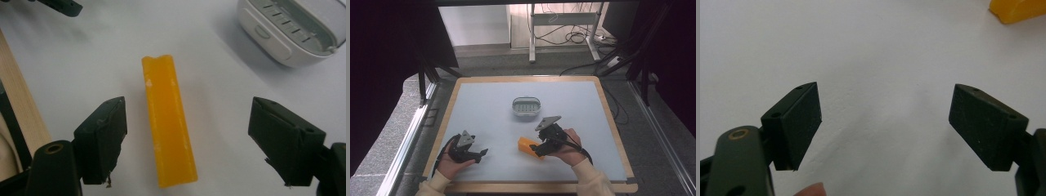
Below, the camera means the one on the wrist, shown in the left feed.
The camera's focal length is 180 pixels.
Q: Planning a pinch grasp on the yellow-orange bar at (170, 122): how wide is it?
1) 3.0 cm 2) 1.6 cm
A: 1
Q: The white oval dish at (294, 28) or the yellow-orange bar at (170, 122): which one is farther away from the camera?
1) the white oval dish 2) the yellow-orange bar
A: 1
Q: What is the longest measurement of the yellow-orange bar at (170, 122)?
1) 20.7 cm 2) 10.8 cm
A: 2
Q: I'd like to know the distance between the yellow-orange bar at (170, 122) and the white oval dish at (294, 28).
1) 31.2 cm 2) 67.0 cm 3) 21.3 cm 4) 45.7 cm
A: 3
